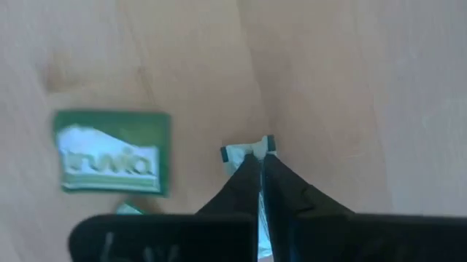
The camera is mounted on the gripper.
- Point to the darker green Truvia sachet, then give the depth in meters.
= (113,161), 0.111 m
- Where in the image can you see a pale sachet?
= (251,150)
